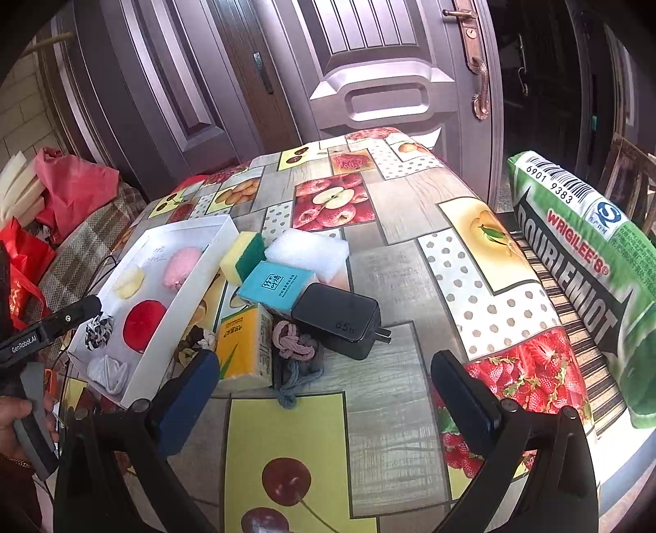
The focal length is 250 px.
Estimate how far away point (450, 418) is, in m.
0.149
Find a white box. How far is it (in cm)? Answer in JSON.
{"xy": [162, 345], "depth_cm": 23.4}
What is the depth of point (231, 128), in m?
0.764
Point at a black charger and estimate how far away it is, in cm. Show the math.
Pixel: (345, 321)
Edge pixels: (297, 302), (390, 340)
Apparent span = sqrt((390 - 297)^2 + (340 - 302)^2) = 100 px
True span ≈ 8.4 cm
Distance = focal length * true span / apparent span = 250 * 8.4 / 100 = 21.0 cm
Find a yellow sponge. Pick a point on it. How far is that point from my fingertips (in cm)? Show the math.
Where the fingertips would meet: at (327, 347), depth ≈ 12.9 cm
Yellow sponge: at (244, 256), depth ≈ 27.9 cm
Ahead = object depth - fingertip depth = 27.9 - 12.9 = 15.0 cm
Right of the fingertips ≈ -9.3 cm
Down from the fingertips ≈ -6.1 cm
Straight-line distance = sqrt(ahead^2 + right^2 + down^2) = sqrt(15.0^2 + (-9.3)^2 + (-6.1)^2) = 18.7 cm
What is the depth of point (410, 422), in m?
0.158
